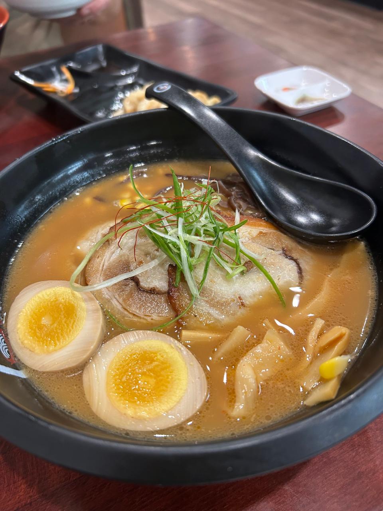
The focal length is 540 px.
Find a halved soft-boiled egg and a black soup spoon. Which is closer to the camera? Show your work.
Halved soft-boiled egg: pixel (144, 381), depth ≈ 23.1 cm
Black soup spoon: pixel (279, 180), depth ≈ 31.2 cm
Comparison: 23.1 < 31.2
Answer: halved soft-boiled egg
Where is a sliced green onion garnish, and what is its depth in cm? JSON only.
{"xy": [183, 239], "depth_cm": 27.1}
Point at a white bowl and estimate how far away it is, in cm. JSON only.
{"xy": [302, 89], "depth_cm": 44.4}
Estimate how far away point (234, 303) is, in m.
0.266
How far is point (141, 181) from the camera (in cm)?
34.7
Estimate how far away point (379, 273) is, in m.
0.278
